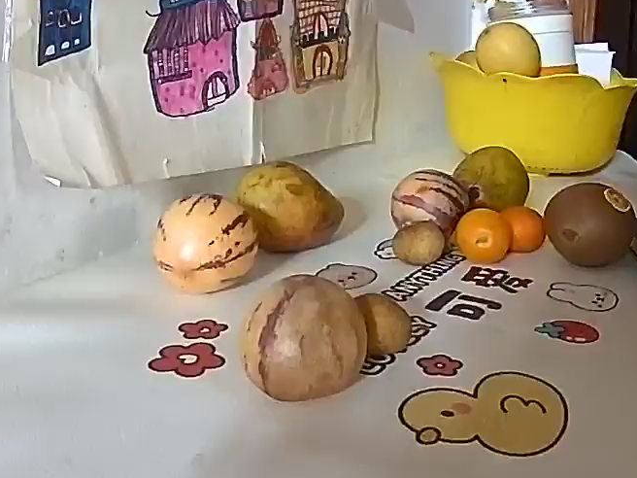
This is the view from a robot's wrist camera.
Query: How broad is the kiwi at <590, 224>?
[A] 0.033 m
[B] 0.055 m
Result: [B]
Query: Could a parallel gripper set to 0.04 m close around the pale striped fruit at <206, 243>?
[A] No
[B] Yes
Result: [A]
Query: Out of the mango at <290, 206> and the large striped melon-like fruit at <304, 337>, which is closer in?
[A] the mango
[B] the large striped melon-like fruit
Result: [B]
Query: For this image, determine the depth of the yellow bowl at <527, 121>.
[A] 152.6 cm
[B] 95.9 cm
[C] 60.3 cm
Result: [C]
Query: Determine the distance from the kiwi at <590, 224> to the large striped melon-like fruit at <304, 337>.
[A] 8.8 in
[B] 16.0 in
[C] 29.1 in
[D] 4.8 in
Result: [A]
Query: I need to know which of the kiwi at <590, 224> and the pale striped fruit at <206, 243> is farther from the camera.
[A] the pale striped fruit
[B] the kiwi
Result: [B]
